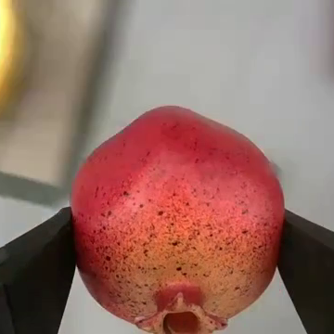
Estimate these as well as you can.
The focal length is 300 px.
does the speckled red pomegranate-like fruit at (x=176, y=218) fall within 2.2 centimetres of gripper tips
No.
